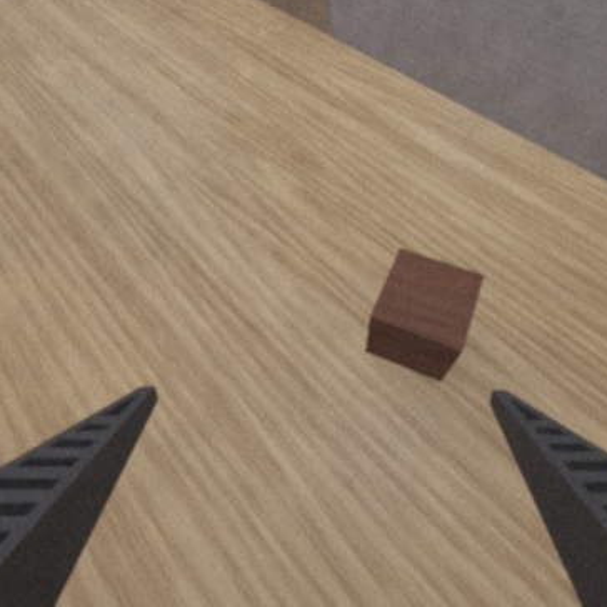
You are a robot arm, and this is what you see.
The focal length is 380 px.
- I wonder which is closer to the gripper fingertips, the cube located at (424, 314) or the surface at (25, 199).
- The cube located at (424, 314).
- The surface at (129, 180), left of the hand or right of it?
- Left.
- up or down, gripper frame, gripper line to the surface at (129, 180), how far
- Up 39mm.
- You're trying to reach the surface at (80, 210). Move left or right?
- Left.
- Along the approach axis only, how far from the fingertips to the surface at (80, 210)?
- 185mm.
